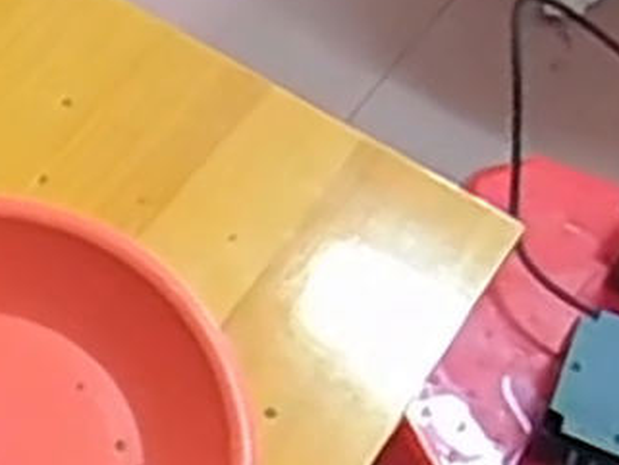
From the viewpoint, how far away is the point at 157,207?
544 mm

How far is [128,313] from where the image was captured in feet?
1.65

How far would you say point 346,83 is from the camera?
123.2 centimetres

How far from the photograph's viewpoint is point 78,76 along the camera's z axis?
22.53 inches

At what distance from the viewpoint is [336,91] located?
1.24 meters

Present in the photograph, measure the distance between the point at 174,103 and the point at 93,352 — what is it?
12.5cm

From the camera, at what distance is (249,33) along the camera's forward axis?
123.1 cm

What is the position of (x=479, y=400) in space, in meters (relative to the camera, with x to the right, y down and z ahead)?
(0.092, 0.093, 0.786)

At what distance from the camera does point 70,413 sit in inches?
19.47

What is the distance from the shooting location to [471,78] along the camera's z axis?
3.937ft

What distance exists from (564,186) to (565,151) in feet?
1.27

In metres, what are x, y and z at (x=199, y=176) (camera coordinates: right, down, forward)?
(-0.045, -0.023, 0.559)

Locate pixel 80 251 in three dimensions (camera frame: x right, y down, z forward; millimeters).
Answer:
(-86, 7, 505)

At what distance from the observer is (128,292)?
19.83 inches
